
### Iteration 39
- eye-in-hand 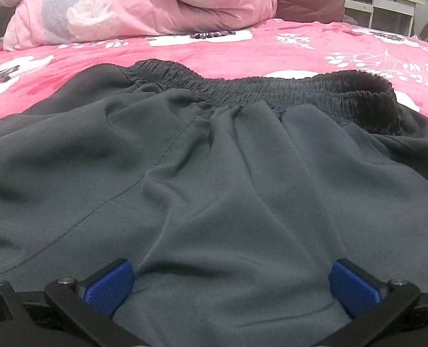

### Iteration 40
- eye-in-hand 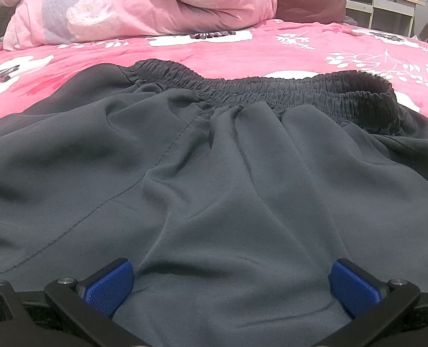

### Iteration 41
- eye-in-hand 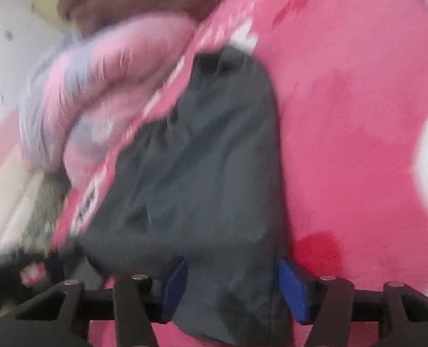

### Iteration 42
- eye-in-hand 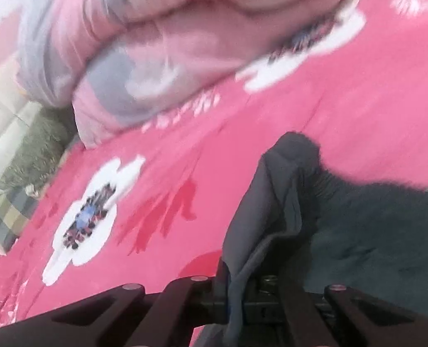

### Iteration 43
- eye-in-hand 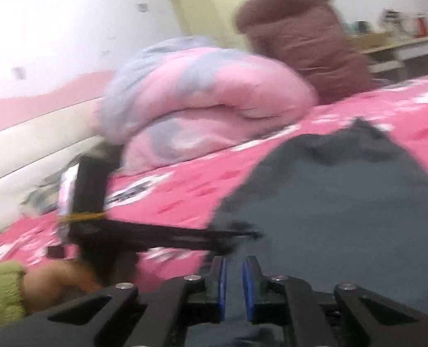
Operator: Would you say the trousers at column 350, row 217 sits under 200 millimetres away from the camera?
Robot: no
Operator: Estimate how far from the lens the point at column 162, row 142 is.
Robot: 1068 millimetres or so.
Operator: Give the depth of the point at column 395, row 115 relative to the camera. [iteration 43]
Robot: Somewhere near 610 millimetres.
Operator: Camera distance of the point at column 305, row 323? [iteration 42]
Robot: Roughly 64 millimetres.
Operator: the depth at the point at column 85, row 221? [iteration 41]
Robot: Depth: 793 millimetres.
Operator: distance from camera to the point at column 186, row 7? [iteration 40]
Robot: I'd say 600 millimetres.
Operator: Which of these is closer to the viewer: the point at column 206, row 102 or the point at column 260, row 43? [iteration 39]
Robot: The closer one is the point at column 206, row 102.
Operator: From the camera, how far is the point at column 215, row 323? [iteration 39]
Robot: About 111 millimetres from the camera.
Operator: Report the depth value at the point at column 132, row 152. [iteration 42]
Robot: About 534 millimetres from the camera.
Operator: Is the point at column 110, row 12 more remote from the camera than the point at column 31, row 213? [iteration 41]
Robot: no
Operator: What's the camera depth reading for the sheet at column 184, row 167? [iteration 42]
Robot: It's about 396 millimetres away.
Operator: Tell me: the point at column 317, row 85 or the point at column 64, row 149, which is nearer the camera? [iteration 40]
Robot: The point at column 64, row 149, it seems.
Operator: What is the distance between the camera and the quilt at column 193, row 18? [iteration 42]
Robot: Around 462 millimetres.
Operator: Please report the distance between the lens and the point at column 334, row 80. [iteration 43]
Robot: I'd estimate 1157 millimetres.
